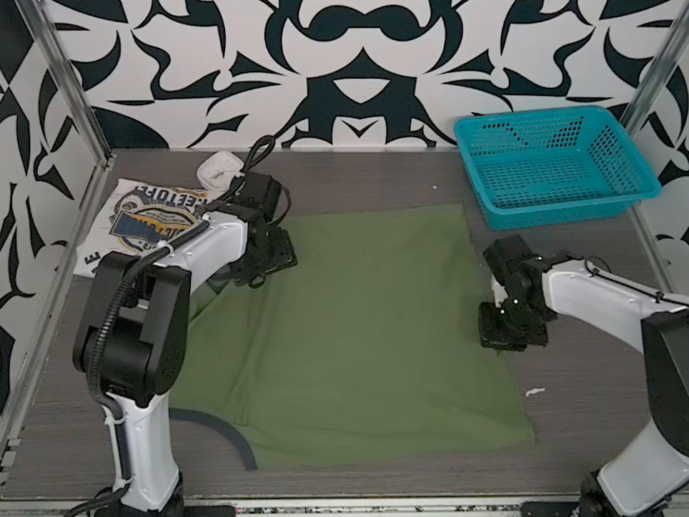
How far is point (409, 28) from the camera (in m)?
1.053
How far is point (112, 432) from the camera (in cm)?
57.8
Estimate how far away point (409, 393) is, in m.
0.880
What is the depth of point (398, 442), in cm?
81.8
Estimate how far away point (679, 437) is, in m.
0.491
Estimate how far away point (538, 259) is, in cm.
71.2
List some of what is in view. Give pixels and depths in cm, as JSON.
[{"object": "green tank top", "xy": [379, 340], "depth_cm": 94.5}, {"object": "teal plastic basket", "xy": [569, 164], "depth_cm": 121.7}]
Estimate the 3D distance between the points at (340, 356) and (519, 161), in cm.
61.5
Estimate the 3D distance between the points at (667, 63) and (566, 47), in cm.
19.8
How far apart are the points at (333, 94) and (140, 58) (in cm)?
40.0
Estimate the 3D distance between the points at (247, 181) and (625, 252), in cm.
76.2
